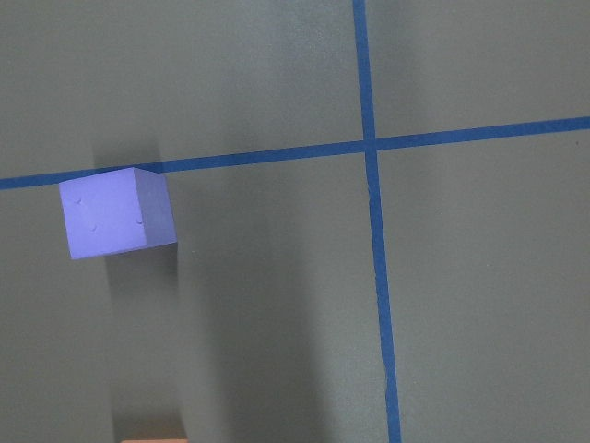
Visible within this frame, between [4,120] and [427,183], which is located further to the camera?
[4,120]

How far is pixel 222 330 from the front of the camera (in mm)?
375

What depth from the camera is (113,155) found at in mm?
386

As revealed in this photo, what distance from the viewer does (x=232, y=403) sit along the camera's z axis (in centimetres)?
37.4

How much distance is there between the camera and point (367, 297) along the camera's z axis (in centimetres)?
36.3

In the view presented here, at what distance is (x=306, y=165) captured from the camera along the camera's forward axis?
36.9 centimetres

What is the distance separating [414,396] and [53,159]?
385 millimetres

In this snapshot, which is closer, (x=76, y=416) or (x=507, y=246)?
(x=507, y=246)

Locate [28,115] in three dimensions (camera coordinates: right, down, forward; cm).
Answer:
(-24.8, -9.7, 39.4)

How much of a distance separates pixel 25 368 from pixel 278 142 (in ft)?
1.03

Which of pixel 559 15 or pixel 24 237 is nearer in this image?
pixel 559 15

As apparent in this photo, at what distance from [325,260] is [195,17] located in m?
0.24

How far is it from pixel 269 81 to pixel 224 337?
228mm

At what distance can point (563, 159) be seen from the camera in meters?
0.35

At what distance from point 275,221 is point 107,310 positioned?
173mm

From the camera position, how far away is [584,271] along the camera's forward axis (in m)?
0.35

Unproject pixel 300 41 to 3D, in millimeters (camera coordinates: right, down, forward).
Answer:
(4, -156, 370)

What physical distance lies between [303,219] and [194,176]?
0.342 ft

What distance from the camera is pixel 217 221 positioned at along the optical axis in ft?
1.23

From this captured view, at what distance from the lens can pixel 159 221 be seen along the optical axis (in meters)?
0.35

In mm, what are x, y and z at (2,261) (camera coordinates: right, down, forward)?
(-274, 39, 396)
